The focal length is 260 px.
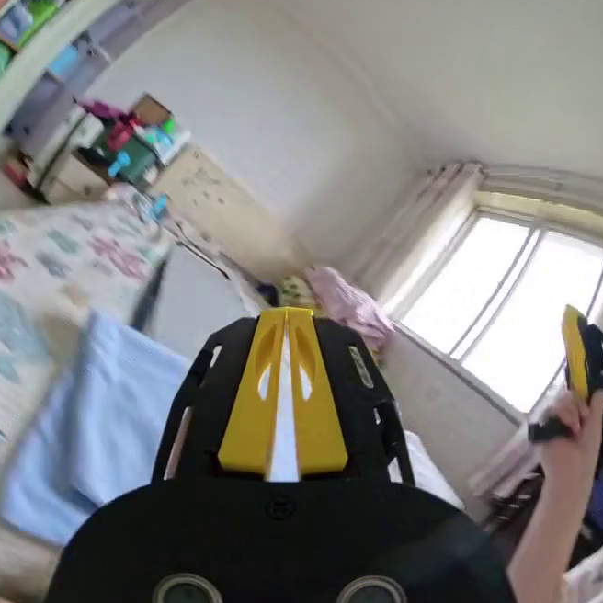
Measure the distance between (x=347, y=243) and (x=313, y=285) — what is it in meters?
1.50

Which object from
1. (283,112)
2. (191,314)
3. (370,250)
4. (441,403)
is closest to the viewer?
(191,314)

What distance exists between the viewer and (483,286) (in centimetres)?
288.6

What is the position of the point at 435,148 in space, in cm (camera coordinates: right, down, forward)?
(231.1, -259.6, 366.5)

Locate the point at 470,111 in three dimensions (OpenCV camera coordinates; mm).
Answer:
(2304, -2534, 2503)

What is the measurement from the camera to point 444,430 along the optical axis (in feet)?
6.79

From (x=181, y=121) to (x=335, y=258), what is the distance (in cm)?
313.6

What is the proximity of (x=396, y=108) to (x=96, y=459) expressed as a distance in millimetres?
4926

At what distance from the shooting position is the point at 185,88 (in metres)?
2.42

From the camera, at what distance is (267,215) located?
3.54 metres

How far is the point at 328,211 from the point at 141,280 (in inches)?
134.09

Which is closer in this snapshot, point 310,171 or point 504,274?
point 504,274

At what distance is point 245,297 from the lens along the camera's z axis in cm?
247.8

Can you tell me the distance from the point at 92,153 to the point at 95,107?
56.8 centimetres

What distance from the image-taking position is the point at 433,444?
2063 millimetres

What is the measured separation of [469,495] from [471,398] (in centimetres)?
92.0

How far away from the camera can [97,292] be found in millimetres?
726

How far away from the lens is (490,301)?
8.888 ft

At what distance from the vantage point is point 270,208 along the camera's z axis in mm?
3579

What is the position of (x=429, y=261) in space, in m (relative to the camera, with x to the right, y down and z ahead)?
(1.856, -0.575, 3.483)

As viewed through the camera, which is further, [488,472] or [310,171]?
[310,171]

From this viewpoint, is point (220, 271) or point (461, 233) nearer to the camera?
point (220, 271)

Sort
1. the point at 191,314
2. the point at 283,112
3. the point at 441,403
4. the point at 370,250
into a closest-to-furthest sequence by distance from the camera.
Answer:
the point at 191,314 < the point at 441,403 < the point at 283,112 < the point at 370,250
